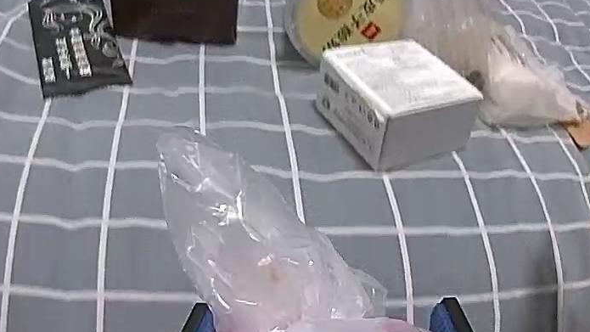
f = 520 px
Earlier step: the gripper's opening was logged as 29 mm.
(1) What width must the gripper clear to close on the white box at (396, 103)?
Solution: Best guess: 0.095 m.
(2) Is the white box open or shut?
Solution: The white box is shut.
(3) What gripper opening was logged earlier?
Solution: The gripper's opening was logged as 29 mm.
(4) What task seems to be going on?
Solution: Handling a clear plastic bag
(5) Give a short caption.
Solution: Packaged items on a grey checked cloth
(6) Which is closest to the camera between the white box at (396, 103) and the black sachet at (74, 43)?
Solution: the white box
